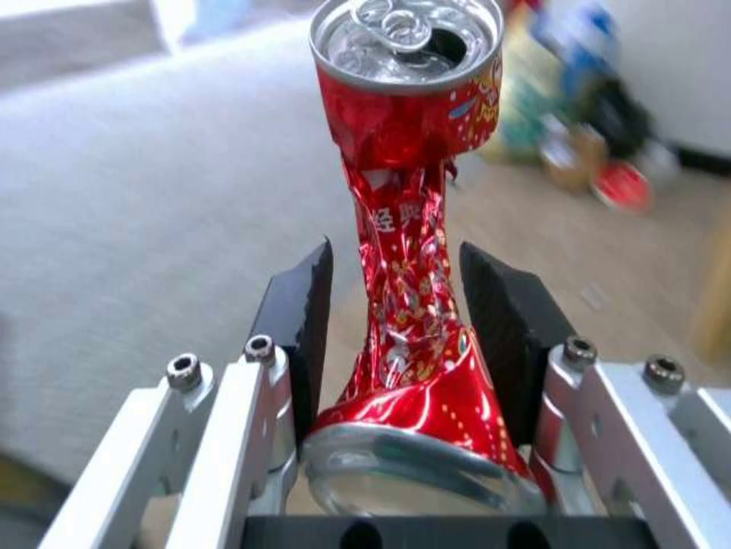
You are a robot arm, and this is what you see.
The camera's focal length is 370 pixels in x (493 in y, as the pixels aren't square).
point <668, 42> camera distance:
97.9 cm
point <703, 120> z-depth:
99.6 cm
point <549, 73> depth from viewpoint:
102.1 cm
